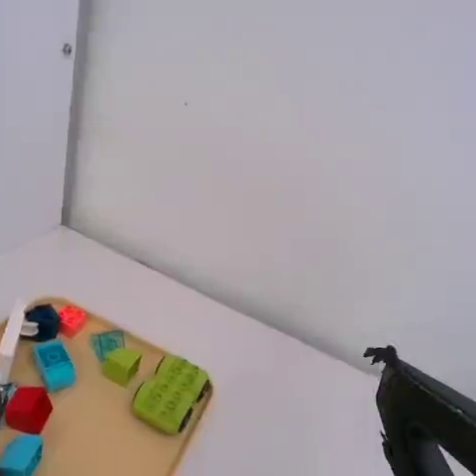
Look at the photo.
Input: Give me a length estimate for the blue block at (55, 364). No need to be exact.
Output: Roughly 0.06 meters
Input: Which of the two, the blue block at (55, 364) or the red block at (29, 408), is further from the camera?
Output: The blue block
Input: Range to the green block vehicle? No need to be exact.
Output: Roughly 0.43 meters
